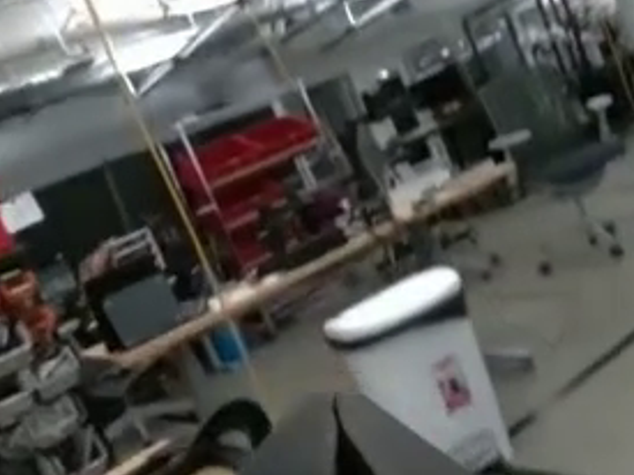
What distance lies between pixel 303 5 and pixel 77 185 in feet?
6.50

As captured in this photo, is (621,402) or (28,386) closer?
(28,386)

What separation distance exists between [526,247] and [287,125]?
72.18 inches

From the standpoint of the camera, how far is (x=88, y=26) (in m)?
4.86

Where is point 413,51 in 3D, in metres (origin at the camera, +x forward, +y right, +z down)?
(5.443, 0.664, -1.296)

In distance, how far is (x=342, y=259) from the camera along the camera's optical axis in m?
2.86

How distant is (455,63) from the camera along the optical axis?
5445 mm

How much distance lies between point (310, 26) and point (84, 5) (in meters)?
1.54

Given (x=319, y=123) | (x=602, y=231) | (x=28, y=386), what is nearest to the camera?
(x=28, y=386)

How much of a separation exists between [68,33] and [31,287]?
2.84 meters

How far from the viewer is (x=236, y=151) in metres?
5.21

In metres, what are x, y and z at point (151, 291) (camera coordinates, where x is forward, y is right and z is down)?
(2.635, -0.599, 0.195)

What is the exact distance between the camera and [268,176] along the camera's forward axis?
17.181 ft

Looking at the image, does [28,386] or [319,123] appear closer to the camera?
[28,386]

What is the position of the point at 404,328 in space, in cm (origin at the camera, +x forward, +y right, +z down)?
(230.3, 26.3, 28.1)

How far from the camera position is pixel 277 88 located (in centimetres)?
534.7

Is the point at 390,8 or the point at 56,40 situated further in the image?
the point at 390,8

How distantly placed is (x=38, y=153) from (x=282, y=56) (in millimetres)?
1808

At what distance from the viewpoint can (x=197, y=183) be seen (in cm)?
513.9

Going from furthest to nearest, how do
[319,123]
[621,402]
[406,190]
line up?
[319,123] > [406,190] > [621,402]

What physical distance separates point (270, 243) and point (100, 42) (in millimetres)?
2480

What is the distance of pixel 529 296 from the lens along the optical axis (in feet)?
13.39

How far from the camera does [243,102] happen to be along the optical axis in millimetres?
5298
